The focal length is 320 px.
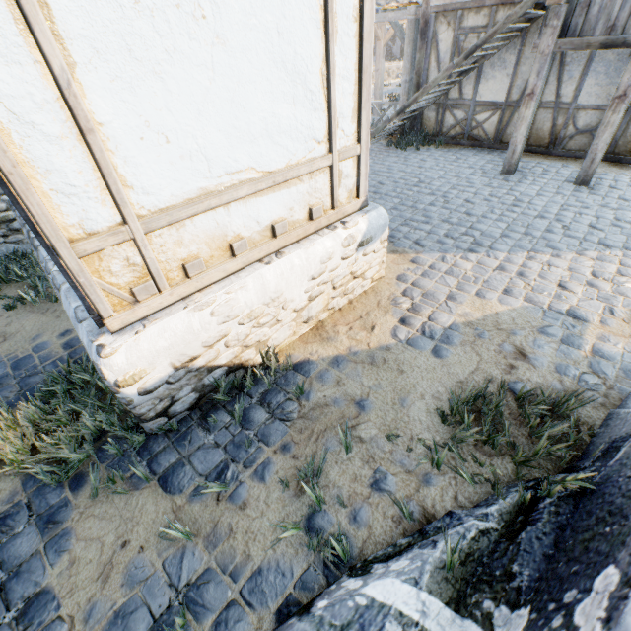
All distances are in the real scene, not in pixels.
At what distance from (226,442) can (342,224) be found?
249 centimetres

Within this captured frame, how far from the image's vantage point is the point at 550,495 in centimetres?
204

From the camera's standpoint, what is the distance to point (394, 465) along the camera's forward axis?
8.16 feet

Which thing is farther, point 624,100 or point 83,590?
point 624,100

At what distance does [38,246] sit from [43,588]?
3301 mm

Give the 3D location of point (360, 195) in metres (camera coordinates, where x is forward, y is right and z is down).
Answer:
(3.66, 0.52, -1.39)

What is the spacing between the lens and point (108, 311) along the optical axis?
2.29 metres

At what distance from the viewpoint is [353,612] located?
5.52ft

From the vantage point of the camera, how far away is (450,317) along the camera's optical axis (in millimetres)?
3707

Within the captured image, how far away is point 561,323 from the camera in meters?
3.51

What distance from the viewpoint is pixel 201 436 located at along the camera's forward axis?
2793 millimetres

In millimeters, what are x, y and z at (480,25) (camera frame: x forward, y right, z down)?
(7387, 3866, -6798)

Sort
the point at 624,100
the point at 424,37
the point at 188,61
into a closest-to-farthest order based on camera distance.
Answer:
the point at 188,61 < the point at 624,100 < the point at 424,37

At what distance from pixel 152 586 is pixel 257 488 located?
833 mm

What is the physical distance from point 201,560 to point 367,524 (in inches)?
45.0

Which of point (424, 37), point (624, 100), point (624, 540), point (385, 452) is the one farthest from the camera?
point (424, 37)

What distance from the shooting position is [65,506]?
2.43m

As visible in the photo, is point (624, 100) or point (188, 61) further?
point (624, 100)

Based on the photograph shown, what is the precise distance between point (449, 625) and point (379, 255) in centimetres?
341

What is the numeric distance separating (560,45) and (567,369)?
603cm

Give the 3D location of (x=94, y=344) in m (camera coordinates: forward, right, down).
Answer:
(2.32, -1.63, 0.21)

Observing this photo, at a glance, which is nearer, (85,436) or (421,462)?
(421,462)

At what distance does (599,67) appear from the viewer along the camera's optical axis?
6.53m
